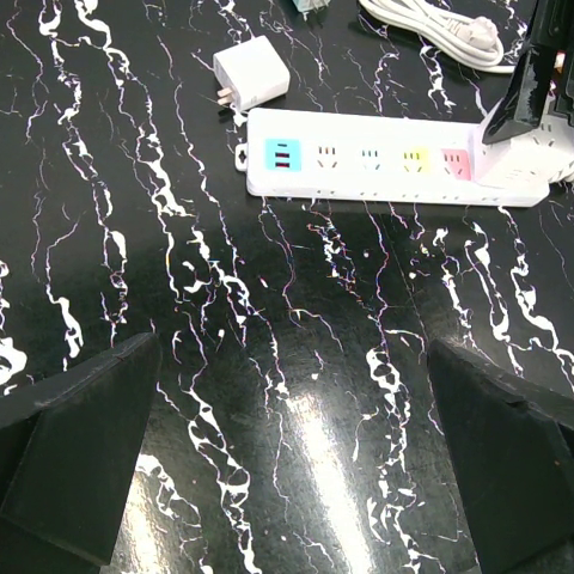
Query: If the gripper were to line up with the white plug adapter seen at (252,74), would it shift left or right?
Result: left
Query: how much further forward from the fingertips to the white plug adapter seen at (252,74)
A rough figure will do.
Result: roughly 14 in
